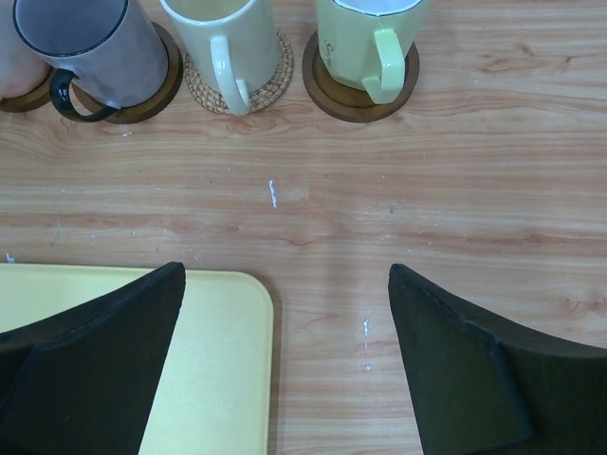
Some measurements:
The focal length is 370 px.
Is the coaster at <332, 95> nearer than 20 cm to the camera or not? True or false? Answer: False.
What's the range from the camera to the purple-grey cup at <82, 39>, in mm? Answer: 285 mm or so.
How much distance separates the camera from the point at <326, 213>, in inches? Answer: About 13 in.
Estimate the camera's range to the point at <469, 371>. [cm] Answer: 8 cm.
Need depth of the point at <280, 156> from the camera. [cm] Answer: 34 cm.
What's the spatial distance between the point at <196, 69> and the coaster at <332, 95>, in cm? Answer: I'd say 14 cm.
